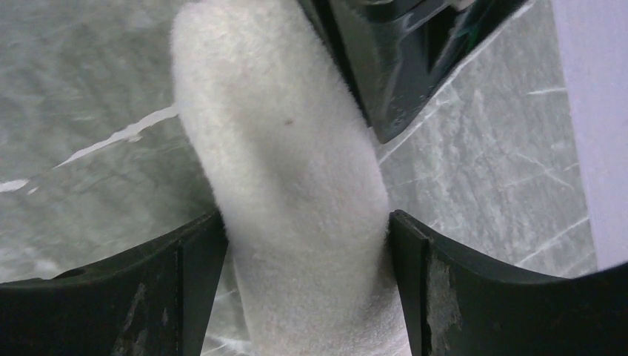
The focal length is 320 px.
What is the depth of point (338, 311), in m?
0.142
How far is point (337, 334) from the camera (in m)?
0.146
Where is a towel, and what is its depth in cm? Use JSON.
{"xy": [275, 127], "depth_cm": 12.0}
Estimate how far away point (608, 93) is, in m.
0.317
